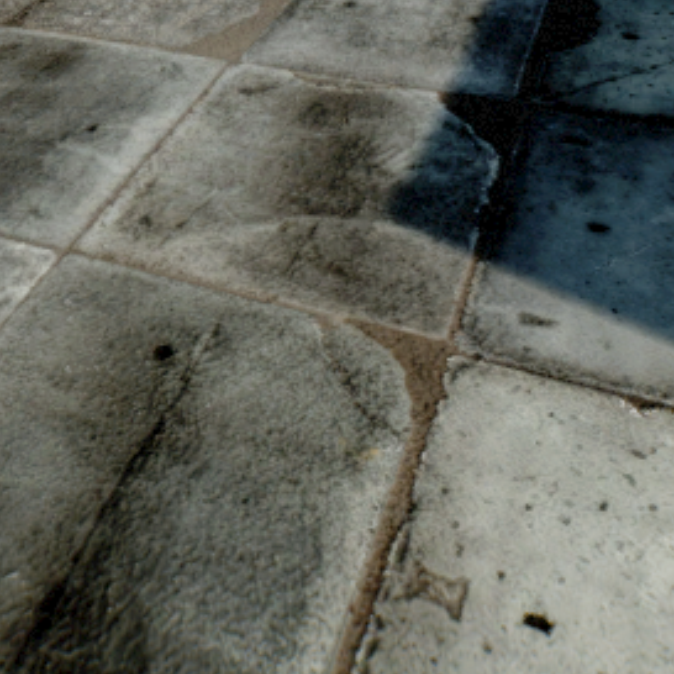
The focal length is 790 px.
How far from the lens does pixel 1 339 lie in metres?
3.54

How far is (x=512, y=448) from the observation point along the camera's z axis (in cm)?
314

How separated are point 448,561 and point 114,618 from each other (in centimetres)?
112

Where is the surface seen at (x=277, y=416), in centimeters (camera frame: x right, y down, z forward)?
(-24, 29, 325)

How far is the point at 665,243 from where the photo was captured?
12.6ft

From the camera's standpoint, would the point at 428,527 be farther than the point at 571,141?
No

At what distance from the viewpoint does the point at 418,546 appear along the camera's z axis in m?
2.90

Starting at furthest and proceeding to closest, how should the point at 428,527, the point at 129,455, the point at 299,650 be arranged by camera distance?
the point at 129,455, the point at 428,527, the point at 299,650

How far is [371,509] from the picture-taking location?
2.99m

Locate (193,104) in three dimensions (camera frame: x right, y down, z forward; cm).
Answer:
(-90, -146, 475)

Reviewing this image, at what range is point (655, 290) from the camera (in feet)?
12.0

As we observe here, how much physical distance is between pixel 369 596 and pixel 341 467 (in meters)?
0.48

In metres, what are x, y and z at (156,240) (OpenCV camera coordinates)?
(-0.92, -0.50, 3.93)

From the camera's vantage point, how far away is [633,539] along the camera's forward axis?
2910mm

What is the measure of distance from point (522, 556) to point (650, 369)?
3.34ft

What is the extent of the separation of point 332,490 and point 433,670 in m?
0.67

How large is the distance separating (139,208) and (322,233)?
3.29 feet

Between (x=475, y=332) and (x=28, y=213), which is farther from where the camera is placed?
(x=28, y=213)

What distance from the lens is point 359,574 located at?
112 inches

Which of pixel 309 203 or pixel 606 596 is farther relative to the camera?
pixel 309 203

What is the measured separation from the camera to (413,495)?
3025mm

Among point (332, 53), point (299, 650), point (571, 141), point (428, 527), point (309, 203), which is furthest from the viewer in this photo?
point (332, 53)

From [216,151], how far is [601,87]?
2.38 metres
